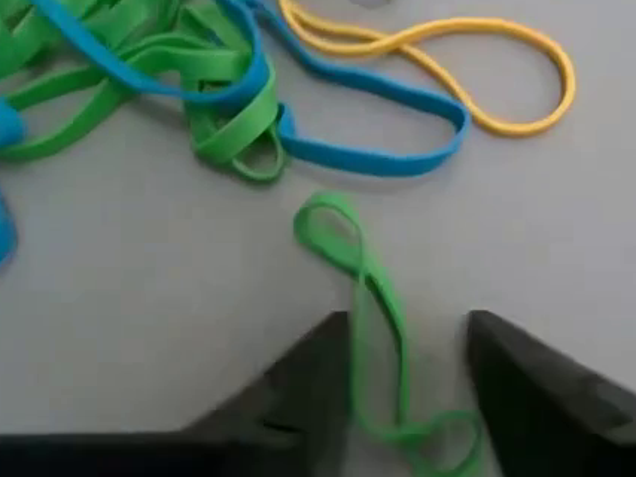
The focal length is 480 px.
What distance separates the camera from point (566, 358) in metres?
0.08

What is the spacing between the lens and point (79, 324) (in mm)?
103

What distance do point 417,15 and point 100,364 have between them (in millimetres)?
101

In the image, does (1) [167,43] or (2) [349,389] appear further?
(1) [167,43]

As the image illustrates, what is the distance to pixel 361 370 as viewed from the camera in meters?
0.09

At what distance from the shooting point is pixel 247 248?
100 millimetres

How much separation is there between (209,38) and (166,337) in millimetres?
66

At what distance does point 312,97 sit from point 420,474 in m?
0.08

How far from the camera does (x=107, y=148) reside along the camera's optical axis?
0.11m

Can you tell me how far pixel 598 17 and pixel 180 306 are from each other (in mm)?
110

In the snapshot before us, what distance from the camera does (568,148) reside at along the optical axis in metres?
0.10

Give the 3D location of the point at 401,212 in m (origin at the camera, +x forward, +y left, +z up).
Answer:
(0.097, -0.017, 0.005)

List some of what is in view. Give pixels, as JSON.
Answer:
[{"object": "thin twisted green band", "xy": [374, 316]}]

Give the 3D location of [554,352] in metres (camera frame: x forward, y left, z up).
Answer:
(0.079, -0.041, -0.020)

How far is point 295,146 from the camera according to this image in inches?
4.00

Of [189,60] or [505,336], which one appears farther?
[189,60]

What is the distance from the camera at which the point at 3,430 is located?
10.2 cm

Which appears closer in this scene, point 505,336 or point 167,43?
point 505,336
